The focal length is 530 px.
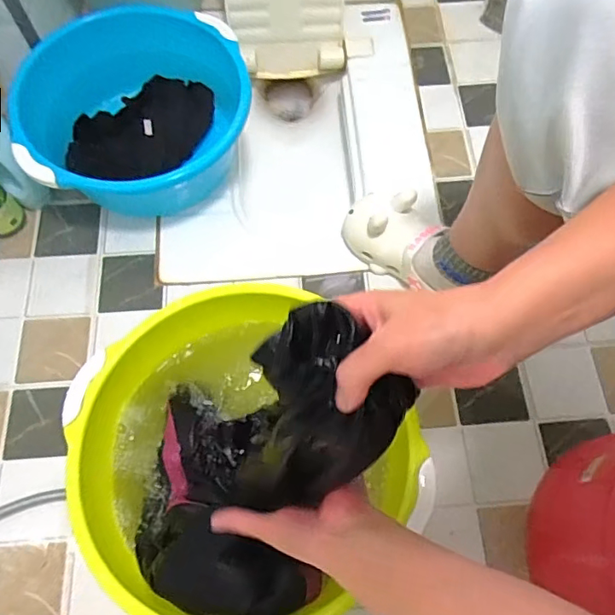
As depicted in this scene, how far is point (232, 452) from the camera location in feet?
1.970

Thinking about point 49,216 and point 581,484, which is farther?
point 49,216

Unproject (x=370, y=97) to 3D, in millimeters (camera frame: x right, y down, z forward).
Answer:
(114, -377, 952)

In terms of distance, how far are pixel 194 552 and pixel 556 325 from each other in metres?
0.394

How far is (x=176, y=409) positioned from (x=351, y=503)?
29.7 cm

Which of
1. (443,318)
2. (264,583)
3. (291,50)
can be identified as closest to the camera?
(443,318)

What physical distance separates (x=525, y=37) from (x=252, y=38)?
28.55 inches

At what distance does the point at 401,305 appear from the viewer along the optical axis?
12.22 inches

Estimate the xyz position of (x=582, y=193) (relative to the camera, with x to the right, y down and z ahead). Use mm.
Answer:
(216, -90, 414)

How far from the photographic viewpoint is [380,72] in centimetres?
96.9

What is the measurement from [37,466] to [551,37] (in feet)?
2.394

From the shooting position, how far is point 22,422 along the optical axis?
0.712m

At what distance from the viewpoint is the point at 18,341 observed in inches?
29.97

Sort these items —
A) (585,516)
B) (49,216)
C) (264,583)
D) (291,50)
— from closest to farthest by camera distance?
(264,583) < (585,516) < (49,216) < (291,50)

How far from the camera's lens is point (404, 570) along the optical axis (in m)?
0.331

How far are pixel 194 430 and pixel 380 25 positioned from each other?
837 mm

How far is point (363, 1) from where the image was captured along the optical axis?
40.74 inches

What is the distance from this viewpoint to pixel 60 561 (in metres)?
0.648

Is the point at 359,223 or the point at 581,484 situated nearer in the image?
the point at 581,484

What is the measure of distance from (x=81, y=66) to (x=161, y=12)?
0.503 feet

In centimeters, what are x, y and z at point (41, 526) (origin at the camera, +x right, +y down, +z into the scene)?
(-32.9, 27.1, 66.1)

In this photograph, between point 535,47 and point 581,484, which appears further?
point 581,484

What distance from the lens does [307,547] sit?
1.304ft
